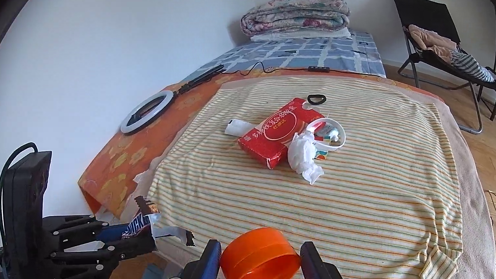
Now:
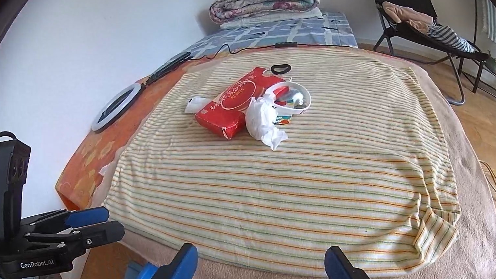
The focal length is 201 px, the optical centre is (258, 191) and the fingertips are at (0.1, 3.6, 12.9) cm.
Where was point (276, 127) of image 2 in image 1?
[315, 163]
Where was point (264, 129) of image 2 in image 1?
[306, 165]
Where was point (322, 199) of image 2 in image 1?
[350, 233]
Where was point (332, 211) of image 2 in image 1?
[357, 243]
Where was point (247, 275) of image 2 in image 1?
out of view
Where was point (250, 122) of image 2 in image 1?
[293, 157]
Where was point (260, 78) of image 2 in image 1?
[300, 110]
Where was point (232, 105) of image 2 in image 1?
[274, 136]
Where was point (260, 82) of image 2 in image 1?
[300, 115]
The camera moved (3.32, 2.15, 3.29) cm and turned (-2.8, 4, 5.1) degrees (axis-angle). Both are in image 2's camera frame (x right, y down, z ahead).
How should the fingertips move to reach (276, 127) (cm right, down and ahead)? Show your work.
Same point in image 1: (315, 163)
Lens distortion: small
With the camera's turn undone = (315, 163) rotated by (2.8, -4, -5.1) degrees = (297, 149)
Disparity in y = 149 − 127 = 22 px
Pixels from centre = 149 − 191 = -42 px
Depth = (focal length × move down − pixels from centre × move ahead) ÷ disparity = (201 × 2.15 − (-42) × 3.29) ÷ 22 = (432.15 − (-138.18)) ÷ 22 = 570.33 ÷ 22 = 25.9 cm
Right of the camera ≈ 2.4 cm
Down from the camera ≈ -8.6 cm
Offset = (right, down, depth) − fingertips = (2.4, -8.6, 25.9) − (0.1, 3.6, 12.9) = (2.3, -12.2, 13.0) cm
Between the fingers? no
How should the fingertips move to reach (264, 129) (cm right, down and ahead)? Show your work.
Same point in image 1: (306, 165)
Lens distortion: small
With the camera's turn undone = (306, 165) rotated by (2.8, -4, -5.1) degrees = (289, 152)
Disparity in x = 289 − 264 = 25 px
Pixels from centre = 289 − 258 = 31 px
Depth = (focal length × move right − pixels from centre × move ahead) ÷ disparity = (201 × 3.32 − 31 × 3.29) ÷ 25 = (667.32 − 101.99) ÷ 25 = 565.33 ÷ 25 = 22.6 cm
Right of the camera ≈ 0.8 cm
Down from the camera ≈ -7.3 cm
Offset = (right, down, depth) − fingertips = (0.8, -7.3, 22.6) − (0.1, 3.6, 12.9) = (0.7, -10.9, 9.7) cm
Between the fingers? no
